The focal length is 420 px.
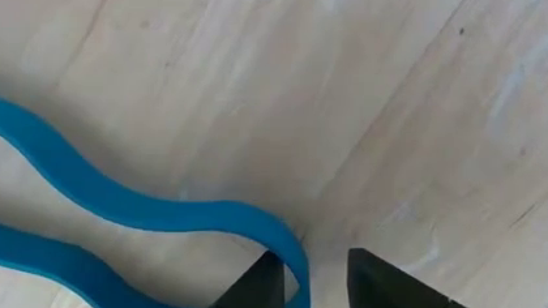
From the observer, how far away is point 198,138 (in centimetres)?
10.4

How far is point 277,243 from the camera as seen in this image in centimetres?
10.5

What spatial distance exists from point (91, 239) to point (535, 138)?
11.5 centimetres

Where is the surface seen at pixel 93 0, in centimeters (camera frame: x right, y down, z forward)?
(-4.1, -3.4, 9.7)

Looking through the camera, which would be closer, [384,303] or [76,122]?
[384,303]

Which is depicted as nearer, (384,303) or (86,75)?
(384,303)

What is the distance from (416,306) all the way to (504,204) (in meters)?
0.049

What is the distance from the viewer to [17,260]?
0.107m

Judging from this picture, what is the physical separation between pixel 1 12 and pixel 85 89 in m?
0.024

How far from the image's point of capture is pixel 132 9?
0.319 ft

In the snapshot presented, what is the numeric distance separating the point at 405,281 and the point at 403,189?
2.9 cm

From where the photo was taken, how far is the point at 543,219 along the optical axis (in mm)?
104

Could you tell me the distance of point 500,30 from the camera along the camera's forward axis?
0.094 m

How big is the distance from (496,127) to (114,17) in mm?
91

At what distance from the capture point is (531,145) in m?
0.099

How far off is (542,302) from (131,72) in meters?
0.121

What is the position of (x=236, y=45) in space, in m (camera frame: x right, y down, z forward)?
(-0.008, -0.024, 0.098)

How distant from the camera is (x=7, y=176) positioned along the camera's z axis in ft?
0.361

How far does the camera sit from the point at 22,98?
104mm

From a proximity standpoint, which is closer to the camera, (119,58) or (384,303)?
(384,303)

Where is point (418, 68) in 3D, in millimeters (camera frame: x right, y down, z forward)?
(32, -19, 97)
